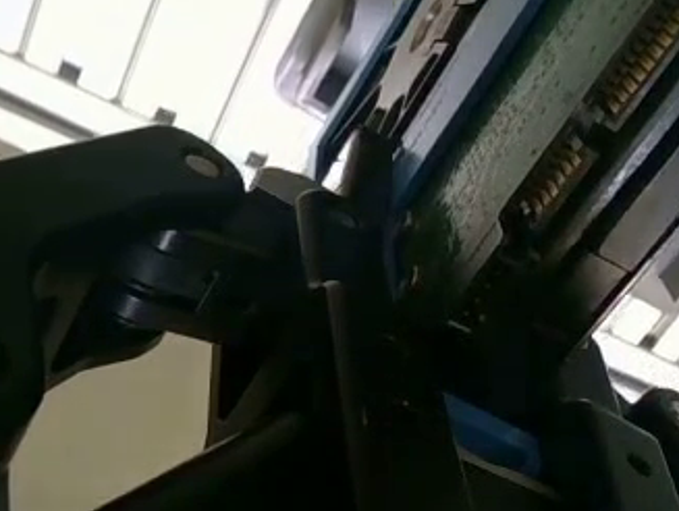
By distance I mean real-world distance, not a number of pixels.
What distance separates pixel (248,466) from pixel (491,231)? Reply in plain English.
~48 millimeters
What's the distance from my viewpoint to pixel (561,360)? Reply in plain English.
Pixel (561,360) sits about 113 millimeters away.
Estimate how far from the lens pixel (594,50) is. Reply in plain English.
Pixel (594,50) sits about 105 millimeters away.
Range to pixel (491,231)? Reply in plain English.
111 millimeters or so.
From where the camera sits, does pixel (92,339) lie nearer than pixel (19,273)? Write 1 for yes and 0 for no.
0
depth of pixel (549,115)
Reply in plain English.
It's about 109 millimeters away.
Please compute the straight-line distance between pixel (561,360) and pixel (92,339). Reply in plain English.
Around 62 millimeters, point to point.
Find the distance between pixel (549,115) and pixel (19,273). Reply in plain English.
It comes to 68 millimeters.
